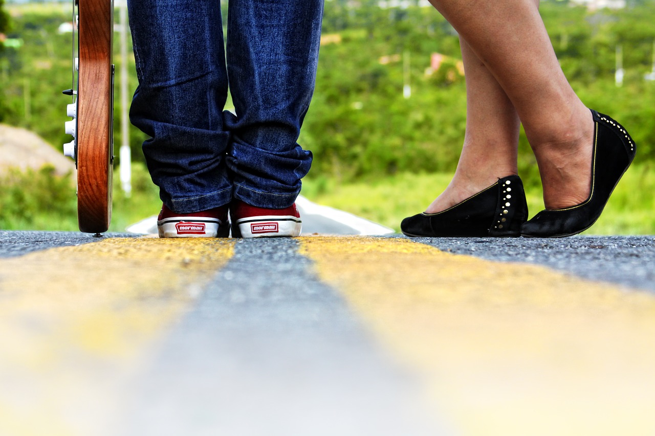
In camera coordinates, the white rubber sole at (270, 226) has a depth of 1.094 meters.
